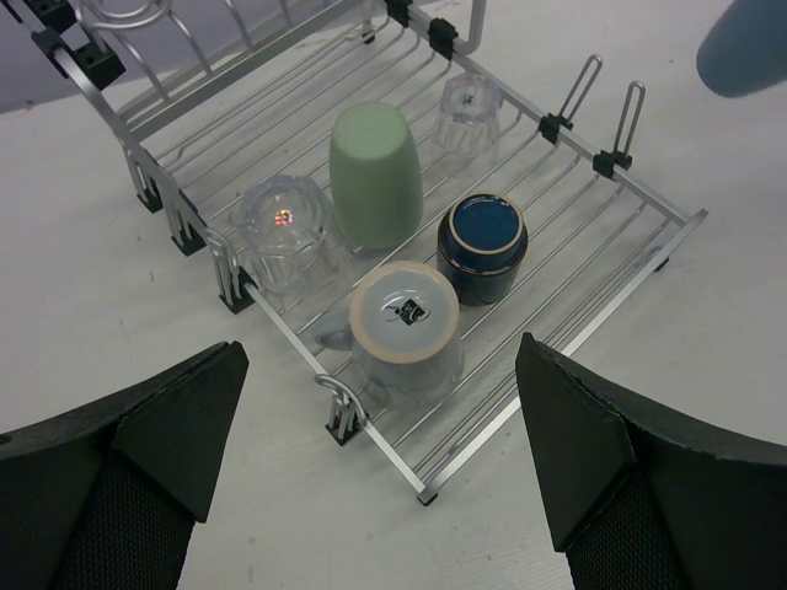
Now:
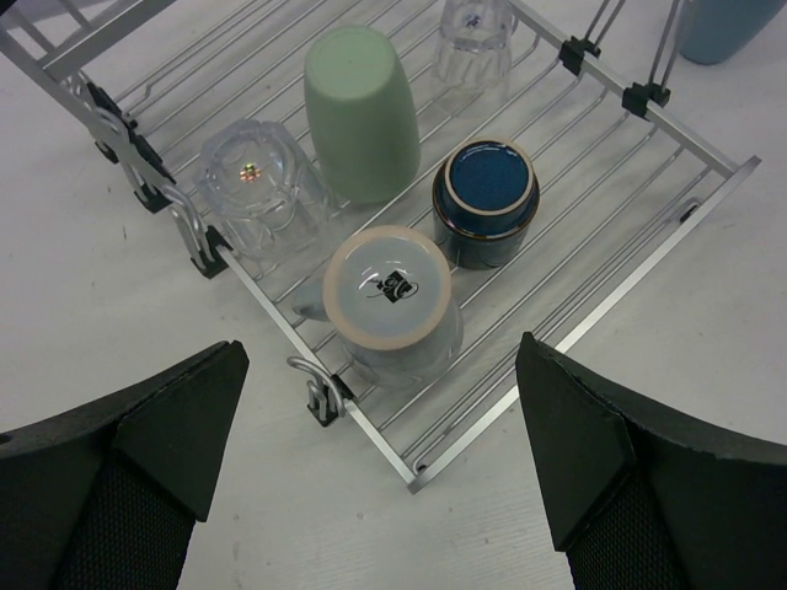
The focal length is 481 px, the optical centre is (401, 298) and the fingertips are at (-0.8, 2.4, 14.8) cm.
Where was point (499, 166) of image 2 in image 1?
[494, 214]
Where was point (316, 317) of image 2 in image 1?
[334, 347]
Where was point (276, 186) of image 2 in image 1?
[306, 229]
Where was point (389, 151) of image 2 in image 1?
[400, 203]
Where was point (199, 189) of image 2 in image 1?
[238, 232]
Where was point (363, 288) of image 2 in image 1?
[383, 311]
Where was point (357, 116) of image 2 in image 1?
[374, 172]
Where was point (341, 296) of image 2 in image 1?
[365, 318]
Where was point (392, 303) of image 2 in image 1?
[408, 325]
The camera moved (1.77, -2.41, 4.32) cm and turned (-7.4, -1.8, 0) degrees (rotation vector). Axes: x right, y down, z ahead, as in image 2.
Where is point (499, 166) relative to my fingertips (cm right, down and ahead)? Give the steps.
In image 1: (494, 214)
Lens distortion: small
Corrected for the turn = (494, 214) rotated by (7.4, 1.8, 0) degrees = (513, 147)
Disparity in y = 147 - 166 = -19 px
Pixels from centre = 147 - 298 = -151 px
Depth = (focal length * move down - pixels from centre * move ahead) / disparity = (481 * (-2.41) - (-151) * 4.32) / (-19) = (-1159.21 - (-652.32)) / (-19) = -506.89 / (-19) = 26.7 cm
Right of the camera = (x - centre x) * depth / focal length = (499 - 401) * 26.7 / 481 = 5.4 cm
Down from the camera = (y - centre y) * depth / focal length = (166 - 298) * 26.7 / 481 = -7.3 cm
Offset = (right, down, depth) - fingertips = (5.4, -7.3, 26.7) - (-0.8, 2.4, 14.8) = (6.2, -9.7, 11.9) cm
Between the fingers? no
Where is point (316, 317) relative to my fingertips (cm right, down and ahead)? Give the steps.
In image 1: (334, 347)
Lens distortion: small
Corrected for the turn = (334, 347) rotated by (7.4, 1.8, 0) degrees = (350, 285)
Disparity in x = 350 - 316 = 34 px
Pixels from centre = 350 - 401 = -51 px
Depth = (focal length * move right - pixels from centre * move ahead) / disparity = (481 * 1.77 - (-51) * 4.32) / 34 = (851.37 - (-220.32)) / 34 = 1071.69 / 34 = 31.5 cm
Right of the camera = (x - centre x) * depth / focal length = (316 - 401) * 31.5 / 481 = -5.6 cm
Down from the camera = (y - centre y) * depth / focal length = (317 - 298) * 31.5 / 481 = 1.2 cm
Offset = (right, down, depth) - fingertips = (-5.6, 1.2, 31.5) - (-0.8, 2.4, 14.8) = (-4.8, -1.2, 16.7) cm
Between the fingers? no
